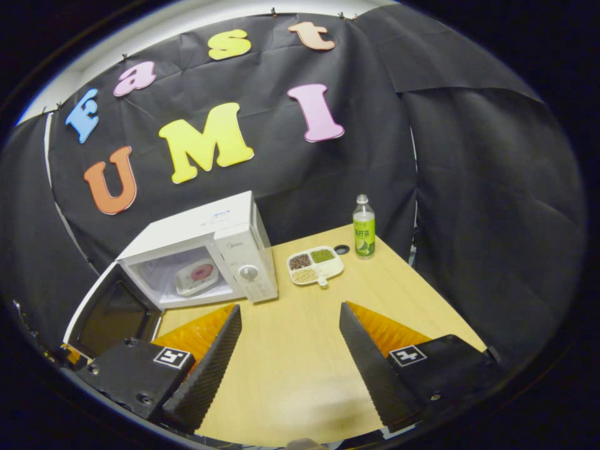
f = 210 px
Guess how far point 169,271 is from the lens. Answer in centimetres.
I'd estimate 61.8 cm.
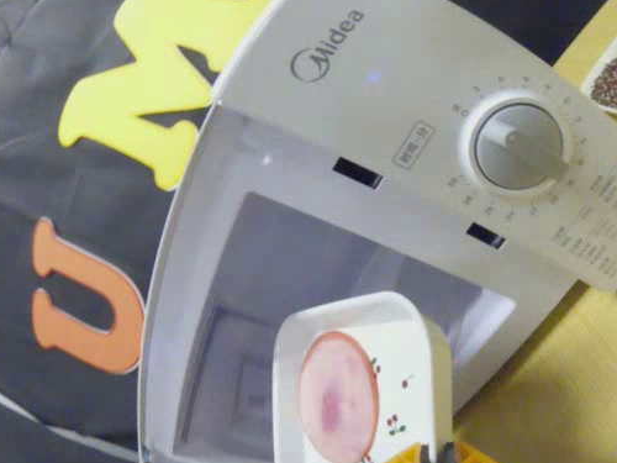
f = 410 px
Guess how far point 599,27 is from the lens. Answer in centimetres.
I'd estimate 31.1 cm.
